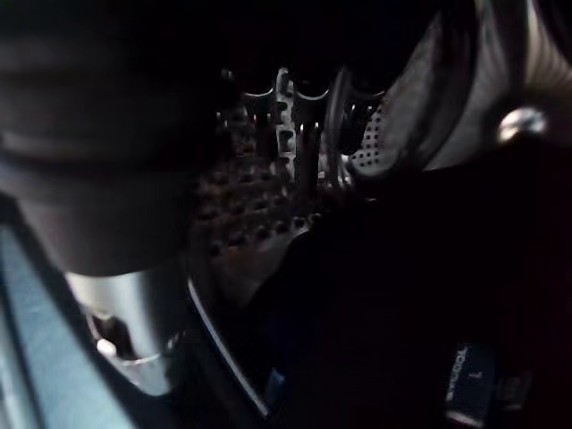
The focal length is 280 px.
Prompt: Which one is closer to the lens, the spot at (314, 149) or the spot at (159, 370), in this image?
A: the spot at (314, 149) B: the spot at (159, 370)
Response: B

Prompt: The spot at (147, 307) and the spot at (159, 370): distance?
A: 1.2 cm B: 5.1 cm C: 2.5 cm D: 0.6 cm
Response: C

Prompt: How far would I have to move to get from the spot at (96, 130) to the spot at (129, 121) in a straight line?
Response: 0.6 cm

Prompt: What's the depth to the spot at (168, 222)?
A: 6.8 cm B: 4.2 cm
Response: A

Prompt: what depth is the spot at (81, 306) at
A: 7.2 cm B: 11.4 cm
Response: A

Prompt: Let me know the depth of the spot at (129, 121).
A: 3.0 cm B: 5.3 cm
Response: B

Prompt: Checking: how far is the spot at (147, 307) from my camera right now?
A: 13.7 cm B: 7.4 cm C: 3.9 cm
Response: B

Prompt: What depth would a depth sensor at the camera report for the spot at (96, 130)?
A: 21.4 cm B: 5.1 cm C: 43.7 cm D: 10.5 cm
Response: B

